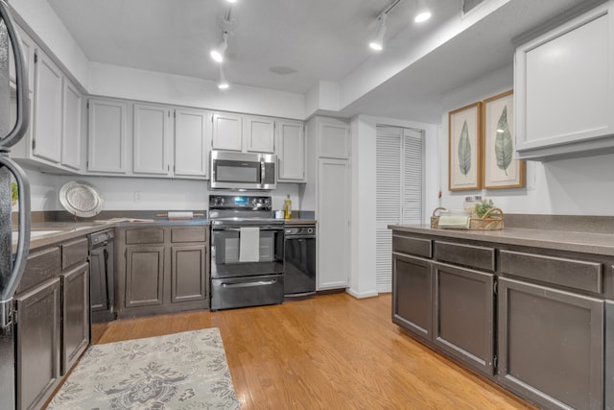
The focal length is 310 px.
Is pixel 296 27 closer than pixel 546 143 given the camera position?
No

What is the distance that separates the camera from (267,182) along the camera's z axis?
3824 millimetres

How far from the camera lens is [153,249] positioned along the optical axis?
10.2 feet

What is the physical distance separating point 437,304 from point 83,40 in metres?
3.76

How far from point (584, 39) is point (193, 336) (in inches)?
132

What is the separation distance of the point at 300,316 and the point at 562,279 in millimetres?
2213

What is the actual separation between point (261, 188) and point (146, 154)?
134 centimetres

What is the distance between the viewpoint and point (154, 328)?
2.78 metres

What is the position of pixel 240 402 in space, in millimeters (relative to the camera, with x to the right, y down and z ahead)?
(-375, 1112, 1724)

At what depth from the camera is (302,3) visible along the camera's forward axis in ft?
7.37

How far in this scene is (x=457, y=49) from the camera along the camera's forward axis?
87.8 inches

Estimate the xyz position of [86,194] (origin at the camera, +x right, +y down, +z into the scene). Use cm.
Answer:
(-239, -11, 333)

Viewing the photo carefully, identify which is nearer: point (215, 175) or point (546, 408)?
point (546, 408)

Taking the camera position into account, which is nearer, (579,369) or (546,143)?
(579,369)

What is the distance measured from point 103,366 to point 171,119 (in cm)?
252

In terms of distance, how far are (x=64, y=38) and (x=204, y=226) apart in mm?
1986

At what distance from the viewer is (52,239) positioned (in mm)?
1620

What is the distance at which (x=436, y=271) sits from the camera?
2.25 m

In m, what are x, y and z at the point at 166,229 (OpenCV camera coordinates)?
(-1.44, 0.25, 3.14)

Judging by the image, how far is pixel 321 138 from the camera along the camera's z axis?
3.82 meters

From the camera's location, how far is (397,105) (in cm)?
342

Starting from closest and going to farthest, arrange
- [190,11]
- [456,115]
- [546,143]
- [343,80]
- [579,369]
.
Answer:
[579,369] < [546,143] < [190,11] < [456,115] < [343,80]

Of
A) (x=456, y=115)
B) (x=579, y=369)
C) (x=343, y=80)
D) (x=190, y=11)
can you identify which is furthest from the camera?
(x=343, y=80)
